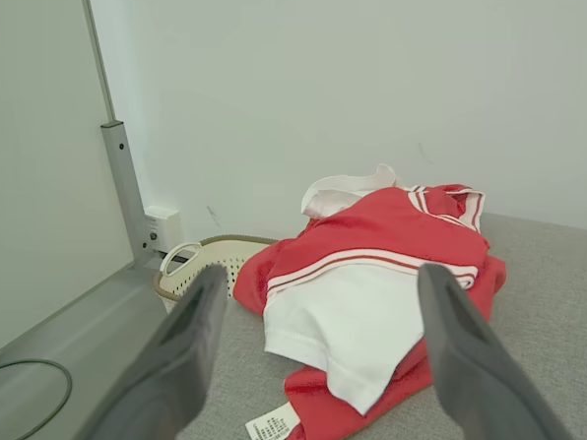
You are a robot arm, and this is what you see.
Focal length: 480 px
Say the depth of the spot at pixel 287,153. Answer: The camera is 33.7 inches from the spot at pixel 287,153.
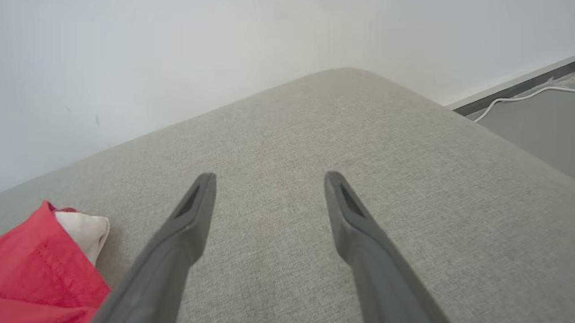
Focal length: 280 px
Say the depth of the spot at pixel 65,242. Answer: The camera is 6.3 inches from the spot at pixel 65,242.
